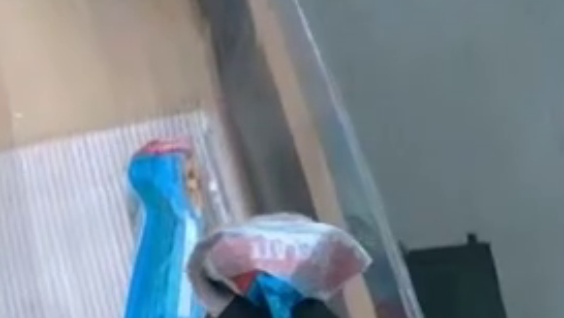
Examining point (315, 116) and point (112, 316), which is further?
point (315, 116)

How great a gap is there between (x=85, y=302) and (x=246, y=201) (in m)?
0.081

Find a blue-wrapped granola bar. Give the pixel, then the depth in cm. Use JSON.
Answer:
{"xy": [271, 257], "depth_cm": 10.1}

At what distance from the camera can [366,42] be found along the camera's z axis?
139.4 centimetres

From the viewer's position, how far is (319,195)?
0.292 m

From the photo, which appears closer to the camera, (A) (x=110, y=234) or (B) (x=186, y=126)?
(A) (x=110, y=234)

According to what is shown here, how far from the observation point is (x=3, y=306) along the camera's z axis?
0.858 ft

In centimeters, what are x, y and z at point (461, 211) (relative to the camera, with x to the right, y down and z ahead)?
(33.2, 10.2, 129.0)

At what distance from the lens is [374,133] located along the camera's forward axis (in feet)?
4.327

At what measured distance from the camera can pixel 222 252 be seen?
0.339 ft

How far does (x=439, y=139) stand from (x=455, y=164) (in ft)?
0.189

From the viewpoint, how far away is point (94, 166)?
29.2cm

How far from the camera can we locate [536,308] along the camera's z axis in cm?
124.6

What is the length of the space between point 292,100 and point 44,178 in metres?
0.116

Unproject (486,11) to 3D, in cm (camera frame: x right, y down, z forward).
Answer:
(41.8, -30.2, 147.6)

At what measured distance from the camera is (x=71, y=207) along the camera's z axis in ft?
0.929

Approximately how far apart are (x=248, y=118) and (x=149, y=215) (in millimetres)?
70
